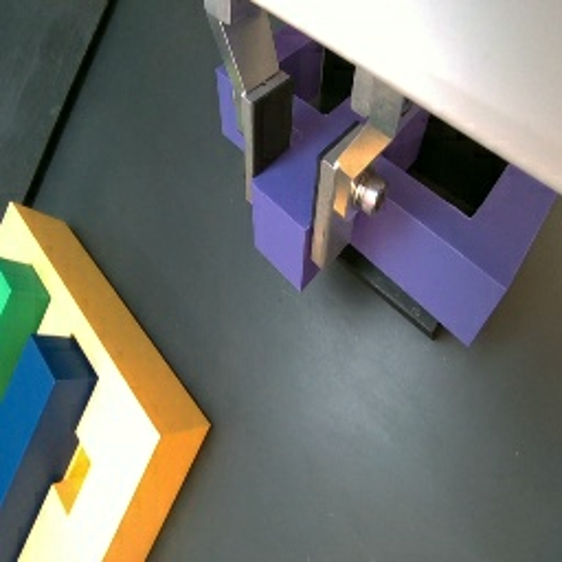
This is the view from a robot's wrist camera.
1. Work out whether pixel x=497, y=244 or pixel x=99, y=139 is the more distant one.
pixel x=99, y=139
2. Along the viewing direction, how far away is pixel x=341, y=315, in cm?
21.8 centimetres
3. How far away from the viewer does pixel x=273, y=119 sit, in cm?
14.6 centimetres
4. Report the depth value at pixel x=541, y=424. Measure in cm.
16.8 centimetres
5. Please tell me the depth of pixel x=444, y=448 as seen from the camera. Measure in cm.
18.4 centimetres
